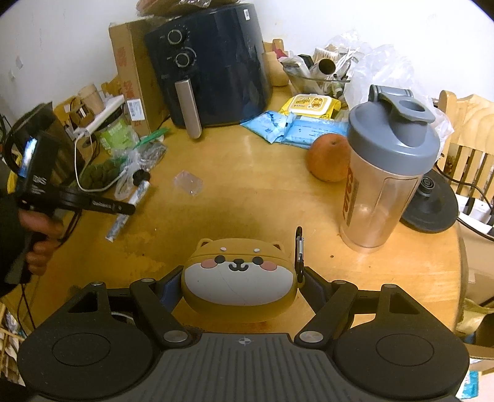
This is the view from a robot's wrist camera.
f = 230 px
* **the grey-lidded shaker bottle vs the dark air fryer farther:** The dark air fryer
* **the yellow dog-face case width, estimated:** 0.059 metres
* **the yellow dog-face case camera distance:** 0.104 metres
